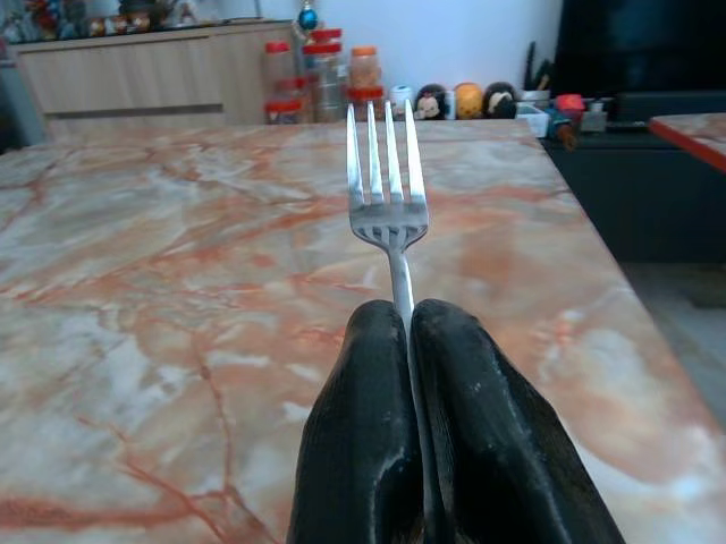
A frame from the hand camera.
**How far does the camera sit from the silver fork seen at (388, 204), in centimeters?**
Roughly 14.2 cm

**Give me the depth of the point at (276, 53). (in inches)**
Roughly 51.5 in

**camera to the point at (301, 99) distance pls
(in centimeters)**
Roughly 138.1 cm

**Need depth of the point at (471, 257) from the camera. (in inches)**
Roughly 14.0 in

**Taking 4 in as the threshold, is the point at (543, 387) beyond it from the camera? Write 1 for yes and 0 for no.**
1

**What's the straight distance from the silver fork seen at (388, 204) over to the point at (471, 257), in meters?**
Roughly 0.228 m

